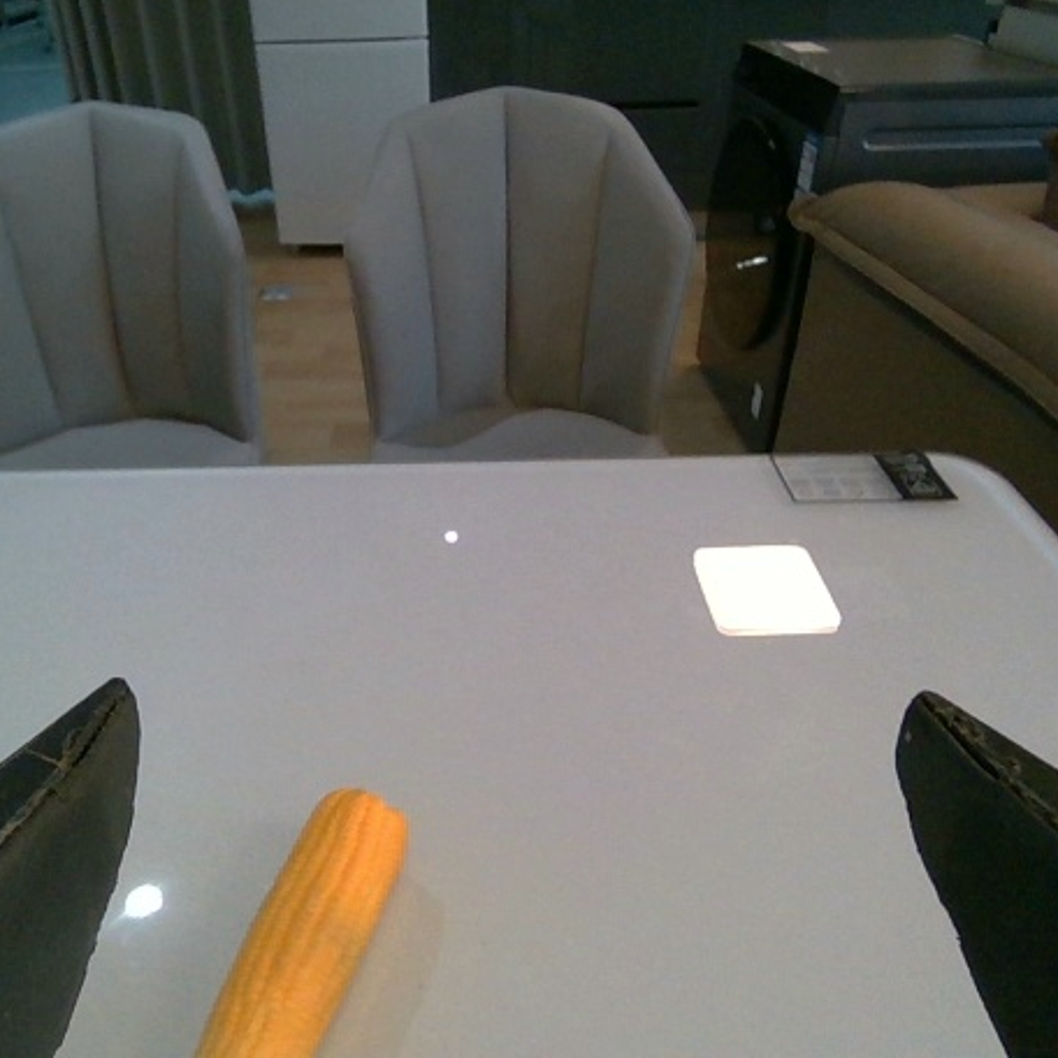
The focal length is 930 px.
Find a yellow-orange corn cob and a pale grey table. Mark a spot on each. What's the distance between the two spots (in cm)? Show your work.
Yellow-orange corn cob: at (309, 919), depth ≈ 39.1 cm
Pale grey table: at (581, 711), depth ≈ 57.5 cm
Offset in the image plane ≈ 15.1 cm
Depth offset = 57.5 − 39.1 = 18.4 cm
Total distance = √(offset in the image plane² + depth offset²) = √(15.1² + 18.4²) = 23.8 cm
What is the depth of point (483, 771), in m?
0.531
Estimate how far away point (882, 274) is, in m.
1.525
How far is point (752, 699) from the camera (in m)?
0.582
